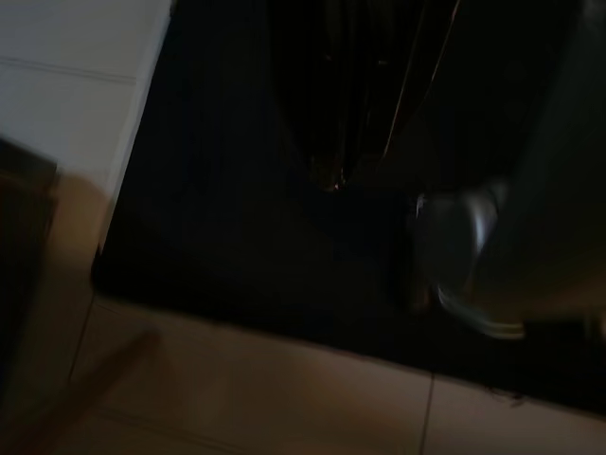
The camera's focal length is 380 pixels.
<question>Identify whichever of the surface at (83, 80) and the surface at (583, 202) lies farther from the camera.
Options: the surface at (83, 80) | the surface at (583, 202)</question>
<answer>the surface at (83, 80)</answer>
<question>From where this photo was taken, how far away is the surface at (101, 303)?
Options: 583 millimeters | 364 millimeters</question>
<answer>583 millimeters</answer>
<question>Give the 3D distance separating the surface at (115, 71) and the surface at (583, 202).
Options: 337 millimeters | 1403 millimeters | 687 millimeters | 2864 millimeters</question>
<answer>687 millimeters</answer>
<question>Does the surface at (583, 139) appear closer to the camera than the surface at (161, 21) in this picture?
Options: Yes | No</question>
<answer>Yes</answer>
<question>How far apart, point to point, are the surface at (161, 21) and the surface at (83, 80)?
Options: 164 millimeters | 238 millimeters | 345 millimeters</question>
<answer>164 millimeters</answer>
